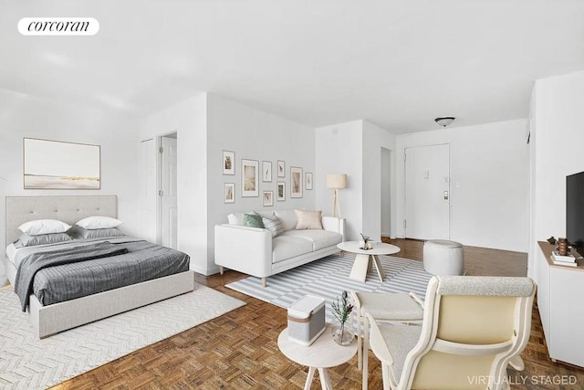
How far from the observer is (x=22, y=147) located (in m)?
3.90

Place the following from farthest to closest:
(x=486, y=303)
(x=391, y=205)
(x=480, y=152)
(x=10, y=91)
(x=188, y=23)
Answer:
(x=391, y=205), (x=480, y=152), (x=10, y=91), (x=188, y=23), (x=486, y=303)

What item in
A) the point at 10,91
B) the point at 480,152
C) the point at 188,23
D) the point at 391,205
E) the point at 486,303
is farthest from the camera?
the point at 391,205

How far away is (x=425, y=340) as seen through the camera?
41.7 inches

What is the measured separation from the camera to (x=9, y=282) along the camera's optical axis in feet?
11.8

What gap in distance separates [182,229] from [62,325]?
208 cm

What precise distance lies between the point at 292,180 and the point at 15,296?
13.5 ft

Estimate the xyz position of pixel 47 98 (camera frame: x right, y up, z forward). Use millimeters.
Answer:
(-3551, 1407, 4059)

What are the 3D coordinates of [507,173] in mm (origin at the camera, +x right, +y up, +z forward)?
(4213, 427, 5445)

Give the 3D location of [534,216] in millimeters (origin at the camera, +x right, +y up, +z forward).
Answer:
(2999, -260, 3453)

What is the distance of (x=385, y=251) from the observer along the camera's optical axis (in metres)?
3.54

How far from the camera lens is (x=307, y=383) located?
1462 mm

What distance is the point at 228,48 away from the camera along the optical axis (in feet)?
8.80

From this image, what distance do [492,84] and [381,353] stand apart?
12.7 feet

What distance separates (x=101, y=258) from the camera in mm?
2846

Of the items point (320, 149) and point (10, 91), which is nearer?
point (10, 91)

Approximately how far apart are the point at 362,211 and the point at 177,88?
3.81 m

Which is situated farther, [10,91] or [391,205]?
[391,205]

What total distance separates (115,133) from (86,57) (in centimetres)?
227

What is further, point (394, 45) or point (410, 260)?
point (410, 260)

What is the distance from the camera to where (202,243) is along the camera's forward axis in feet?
13.1

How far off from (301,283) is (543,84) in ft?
12.4

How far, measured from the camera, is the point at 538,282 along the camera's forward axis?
2.62 metres
